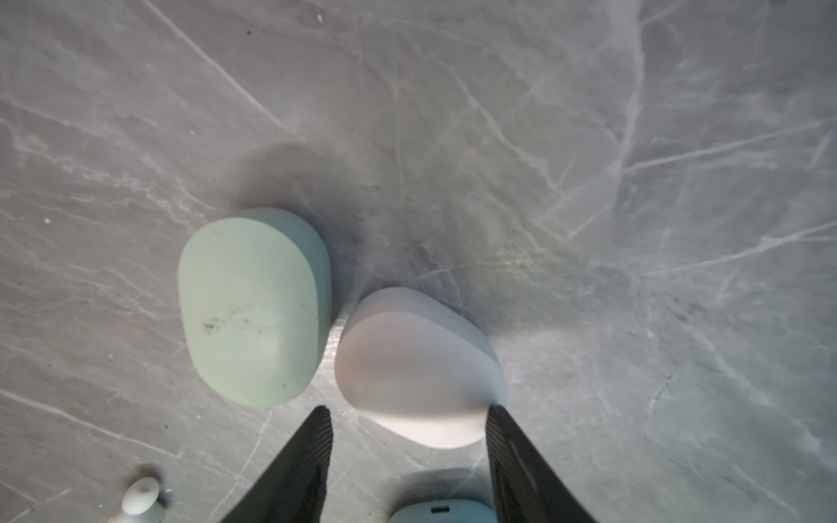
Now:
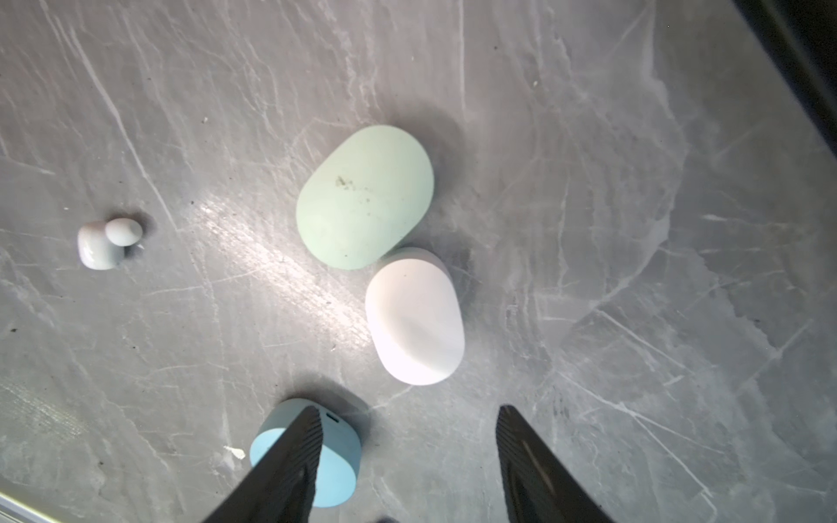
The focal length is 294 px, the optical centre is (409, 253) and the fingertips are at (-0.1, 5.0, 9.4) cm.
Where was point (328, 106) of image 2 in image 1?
[175, 250]
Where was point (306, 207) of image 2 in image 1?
[210, 374]
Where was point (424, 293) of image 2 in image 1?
[391, 351]
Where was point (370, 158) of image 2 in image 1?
[209, 281]
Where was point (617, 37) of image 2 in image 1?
out of view
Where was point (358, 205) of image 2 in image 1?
[244, 333]
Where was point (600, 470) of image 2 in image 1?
[808, 332]
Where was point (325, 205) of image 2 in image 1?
[220, 359]
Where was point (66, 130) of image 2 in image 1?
[45, 452]
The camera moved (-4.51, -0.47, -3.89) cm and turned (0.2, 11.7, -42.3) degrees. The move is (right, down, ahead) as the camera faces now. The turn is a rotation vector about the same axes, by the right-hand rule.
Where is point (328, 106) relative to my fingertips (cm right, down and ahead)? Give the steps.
In image 1: (175, 250)
Lens distortion: small
Corrected for the turn = (175, 250) rotated by (-0.2, -11.7, 42.3) degrees = (144, 39)
Shift in x = 144 − 328 = -184 px
Pixels from centre = 144 − 409 = -265 px
Depth = (focal length × move right − pixels from centre × move ahead) / shift = (294 × (-4.51) − (-265) × (-3.89)) / (-184) = (-1325.94 − 1030.85) / (-184) = -2356.79 / (-184) = 12.8 cm
Right of the camera ≈ -3.5 cm
Down from the camera ≈ -6.0 cm
Offset = (right, down, depth) − fingertips = (-3.5, -6.0, 12.8) − (-0.1, 5.0, 9.4) = (-3.4, -11.0, 3.4) cm
Between the fingers? no
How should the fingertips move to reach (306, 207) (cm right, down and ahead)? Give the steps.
In image 1: (210, 374)
Lens distortion: small
Corrected for the turn = (210, 374) rotated by (-0.2, -11.7, 42.3) degrees = (71, 176)
Shift in x = 71 − 306 = -235 px
Pixels from centre = 71 − 409 = -338 px
Depth = (focal length × move right − pixels from centre × move ahead) / shift = (294 × (-4.51) − (-338) × (-3.89)) / (-235) = (-1325.94 − 1314.82) / (-235) = -2640.76 / (-235) = 11.2 cm
Right of the camera ≈ -3.9 cm
Down from the camera ≈ -1.6 cm
Offset = (right, down, depth) − fingertips = (-3.9, -1.6, 11.2) − (-0.1, 5.0, 9.4) = (-3.8, -6.6, 1.8) cm
Between the fingers? no
